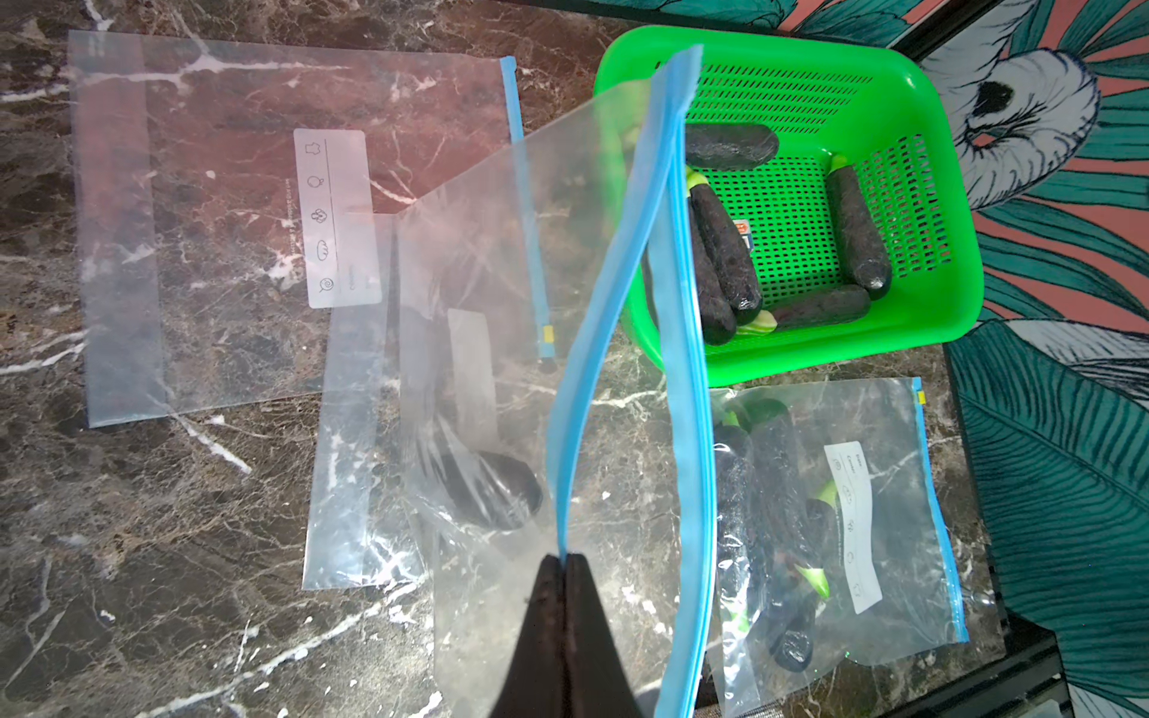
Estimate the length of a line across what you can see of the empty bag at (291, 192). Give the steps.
Actual size: about 27.0 cm
Edges: (285, 46), (301, 394)
Size in the image = sqrt((301 - 285)^2 + (394 - 46)^2) = 348 px
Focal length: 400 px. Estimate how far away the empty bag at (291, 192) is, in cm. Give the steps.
Distance = focal length * actual size / size in the image = 400 * 27.0 / 348 = 31.0 cm
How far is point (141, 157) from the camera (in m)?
0.296
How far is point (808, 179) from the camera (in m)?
0.475
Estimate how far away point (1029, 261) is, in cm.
48.7
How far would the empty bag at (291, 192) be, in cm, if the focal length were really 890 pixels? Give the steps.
Distance = focal length * actual size / size in the image = 890 * 27.0 / 348 = 69.1 cm
